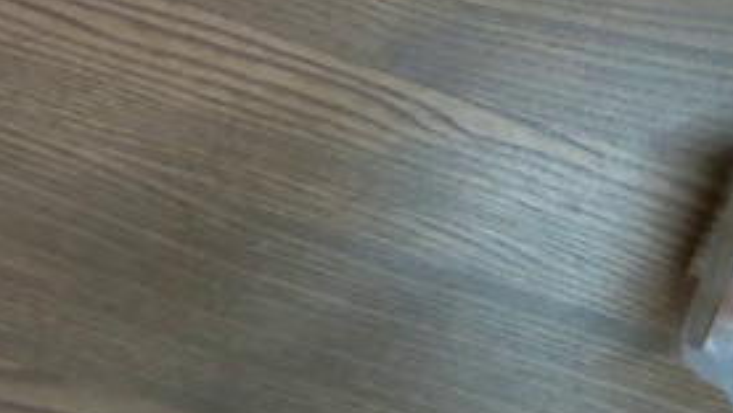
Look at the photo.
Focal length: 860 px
For the log: distance between point column 451, row 99 and point column 562, row 78? Report lengths in centimeters. Format: JSON
=> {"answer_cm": 5.0}
How far is it from point column 665, row 25 over to point column 430, row 236? Report lengths in centimeters. Format: JSON
=> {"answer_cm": 14.1}
distance camera point column 125, row 356
Report lengths in centimeters. Format: JSON
=> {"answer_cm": 37.4}
Along the viewing direction, how far away is point column 665, row 25? Report lengths in centimeters. Format: JSON
=> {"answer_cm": 37.0}
Distance of point column 451, row 99 from the lens? Report lengths in centimeters. Format: JSON
=> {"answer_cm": 37.2}
What's the depth to point column 562, row 78? Report lengths in centimeters. Format: JSON
=> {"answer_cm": 37.1}
